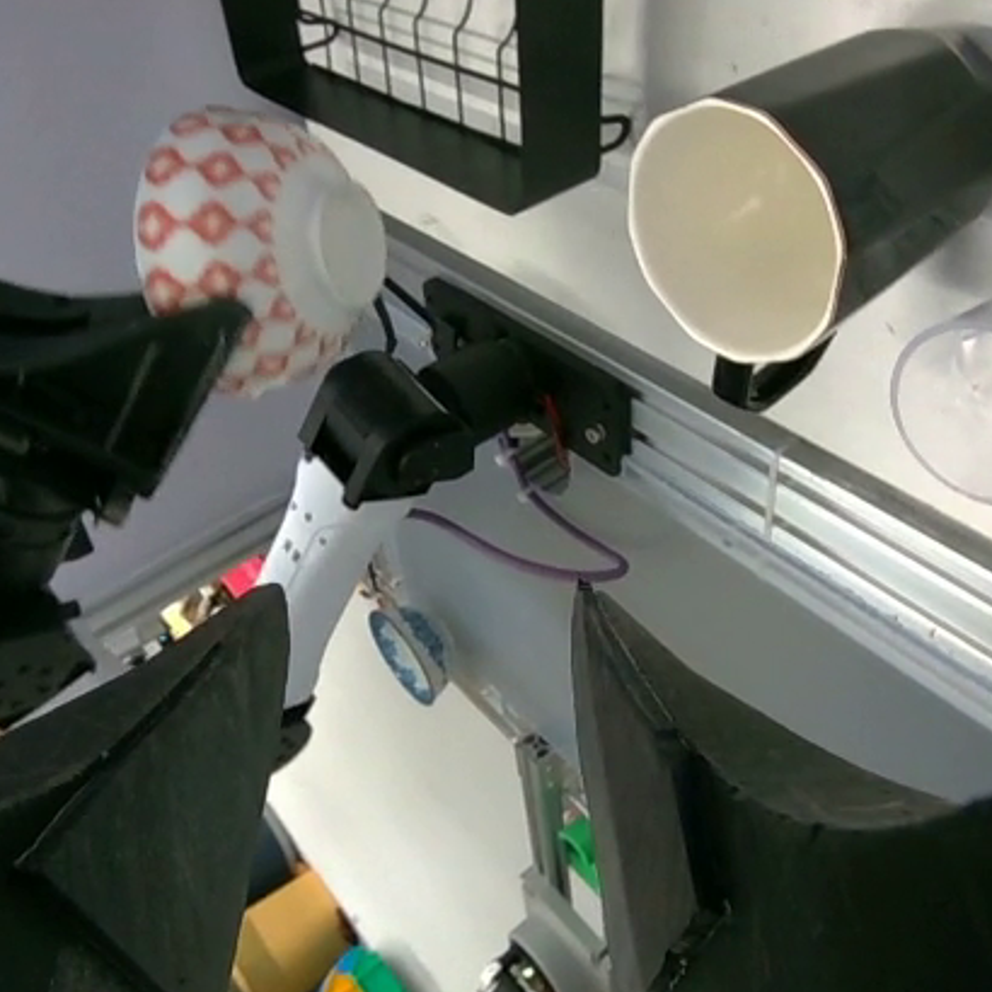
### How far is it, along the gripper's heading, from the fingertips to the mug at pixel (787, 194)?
20.5 centimetres

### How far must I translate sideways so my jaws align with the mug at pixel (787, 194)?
11.7 centimetres right

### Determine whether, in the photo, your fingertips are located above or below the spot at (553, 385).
below

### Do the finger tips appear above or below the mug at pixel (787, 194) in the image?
below

